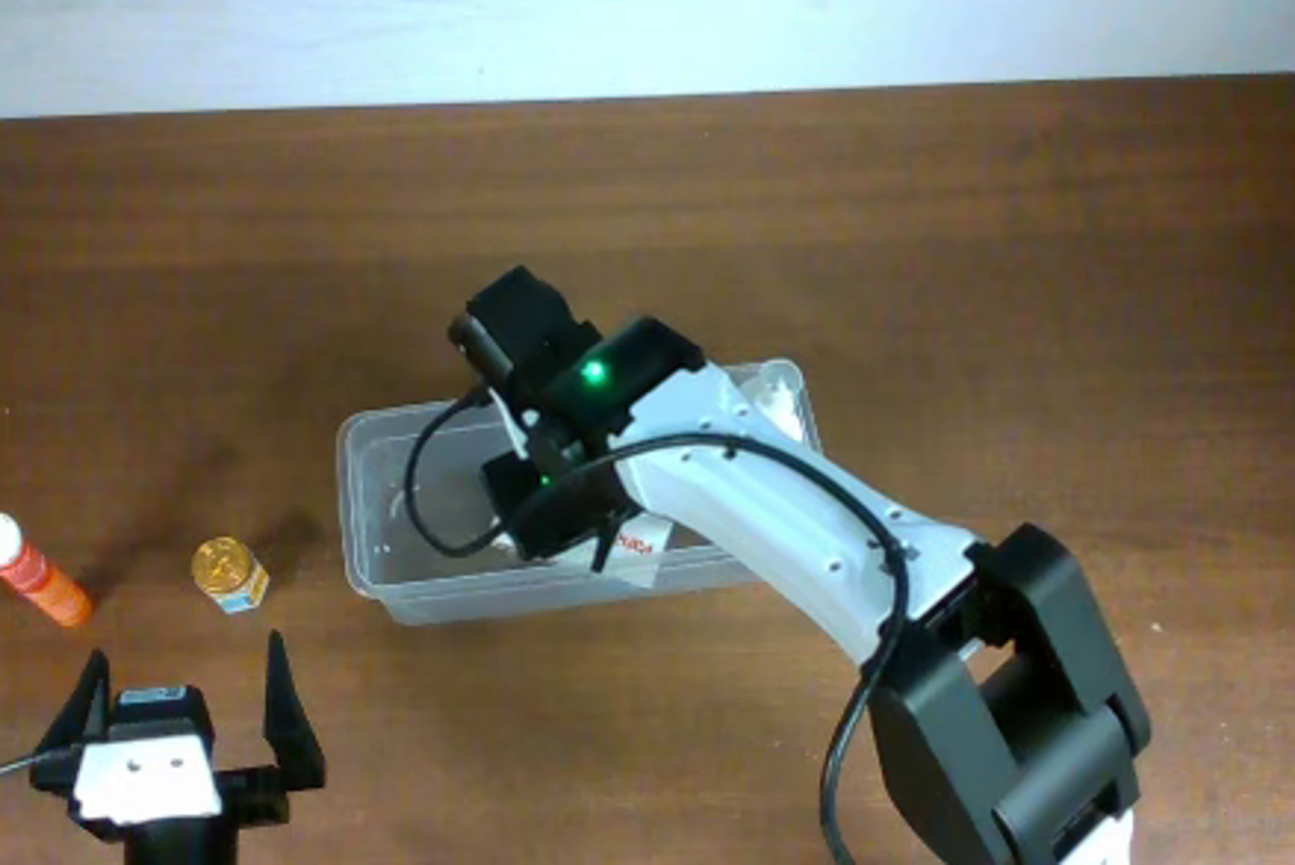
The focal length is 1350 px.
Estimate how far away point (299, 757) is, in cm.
72.0
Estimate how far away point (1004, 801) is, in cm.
51.0
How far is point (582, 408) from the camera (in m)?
0.62
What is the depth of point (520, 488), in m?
0.80
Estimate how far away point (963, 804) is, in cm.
50.2
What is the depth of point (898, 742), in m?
0.52
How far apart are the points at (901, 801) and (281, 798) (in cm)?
34.9
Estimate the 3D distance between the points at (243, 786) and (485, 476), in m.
0.23
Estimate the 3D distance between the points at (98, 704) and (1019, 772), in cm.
50.4
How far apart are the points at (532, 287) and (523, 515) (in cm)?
15.5
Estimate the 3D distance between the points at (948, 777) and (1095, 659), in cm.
7.7
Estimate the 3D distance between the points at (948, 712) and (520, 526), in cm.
35.9
